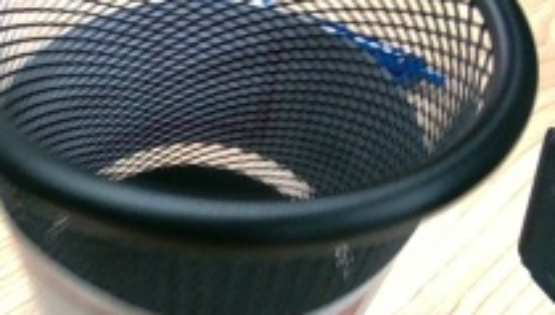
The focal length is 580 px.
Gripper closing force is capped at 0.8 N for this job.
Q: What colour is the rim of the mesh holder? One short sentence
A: The rim is black.
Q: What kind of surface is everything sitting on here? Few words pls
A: light wood-grain surface
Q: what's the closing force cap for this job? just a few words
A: 0.8 N
Q: I want the one farther from the camera, the cup at (225,154) or the surface at (236,3).
A: the cup at (225,154)
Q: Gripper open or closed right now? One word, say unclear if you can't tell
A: unclear
